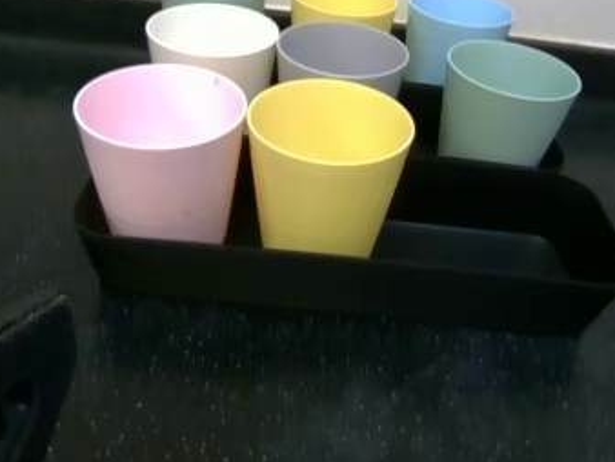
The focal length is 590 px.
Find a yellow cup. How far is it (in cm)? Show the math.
Location: (330, 128)
Endpoints: (319, 252), (335, 80)
Span in pixels = sqrt((335 - 319)^2 + (252 - 80)^2) = 173 px
Physical span ≈ 8.3 cm
Depth = focal length * physical span / span in pixels = 590 * 8.3 / 173 = 28.3 cm
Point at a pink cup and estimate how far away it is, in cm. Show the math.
Location: (161, 111)
Endpoints: (149, 237), (163, 65)
Span in pixels = sqrt((163 - 149)^2 + (237 - 65)^2) = 173 px
Physical span ≈ 8.2 cm
Depth = focal length * physical span / span in pixels = 590 * 8.2 / 173 = 28.0 cm
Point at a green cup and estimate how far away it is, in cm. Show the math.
Location: (508, 113)
Endpoints: (445, 94), (567, 110)
Span in pixels = sqrt((567 - 445)^2 + (110 - 94)^2) = 123 px
Physical span ≈ 6.6 cm
Depth = focal length * physical span / span in pixels = 590 * 6.6 / 123 = 31.7 cm
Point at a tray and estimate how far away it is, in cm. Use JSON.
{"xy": [501, 255], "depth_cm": 33.6}
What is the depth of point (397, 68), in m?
0.319
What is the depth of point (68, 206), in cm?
33.5
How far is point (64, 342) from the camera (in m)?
0.104
